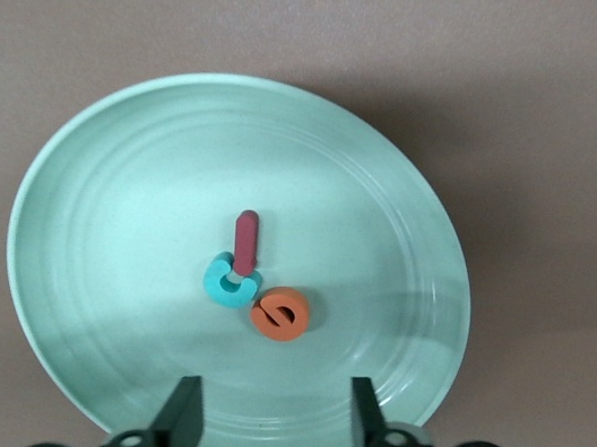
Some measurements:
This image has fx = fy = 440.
**How far away from the viewer does the spot at <334, 260> sit? [inches] Return JSON.**
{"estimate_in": 7}

**Give the pixel coordinates of a green plate. Return JSON.**
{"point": [86, 252]}

**Would you say the spot at <355, 63> sits under 4 inches away from the camera? Return JSON.**
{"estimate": false}

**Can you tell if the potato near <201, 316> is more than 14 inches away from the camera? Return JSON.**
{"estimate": null}

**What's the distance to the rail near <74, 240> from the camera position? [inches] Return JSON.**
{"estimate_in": null}

